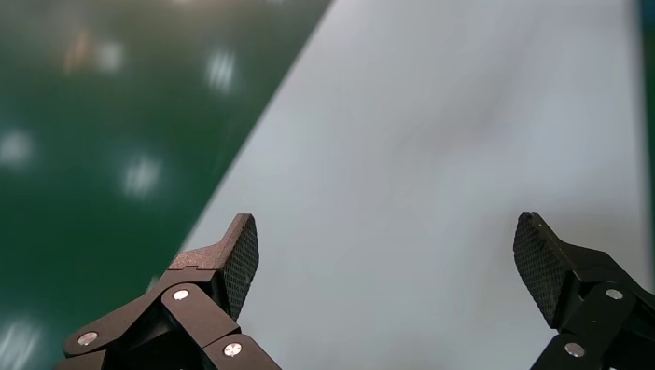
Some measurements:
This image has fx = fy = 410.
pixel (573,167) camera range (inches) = 19.0
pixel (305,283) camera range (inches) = 18.1
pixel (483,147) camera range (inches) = 20.6
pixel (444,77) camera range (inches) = 23.8
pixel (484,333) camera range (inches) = 15.4
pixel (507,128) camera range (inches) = 21.0
